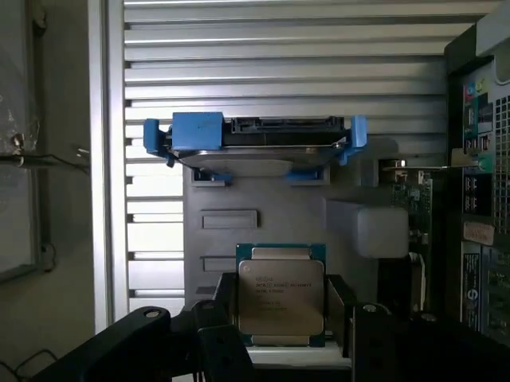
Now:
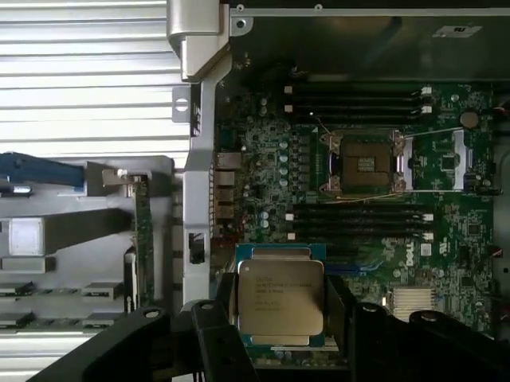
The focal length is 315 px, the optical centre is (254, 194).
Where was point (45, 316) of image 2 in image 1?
hidden
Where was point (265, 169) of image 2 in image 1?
out of view
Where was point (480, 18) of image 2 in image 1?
out of view
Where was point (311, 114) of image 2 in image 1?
out of view
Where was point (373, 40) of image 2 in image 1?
out of view
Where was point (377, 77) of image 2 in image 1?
out of view
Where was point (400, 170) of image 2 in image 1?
out of view
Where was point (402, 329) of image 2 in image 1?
on the gripper
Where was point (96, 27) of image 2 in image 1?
out of view
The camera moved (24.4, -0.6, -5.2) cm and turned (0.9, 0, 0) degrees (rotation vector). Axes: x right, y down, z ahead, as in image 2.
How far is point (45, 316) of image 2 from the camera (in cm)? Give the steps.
In image 1: hidden, so can't triangulate
Depth ~ 36.7 cm
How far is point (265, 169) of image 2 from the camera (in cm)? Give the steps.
In image 1: out of view, so can't triangulate
Depth ~ 35.3 cm
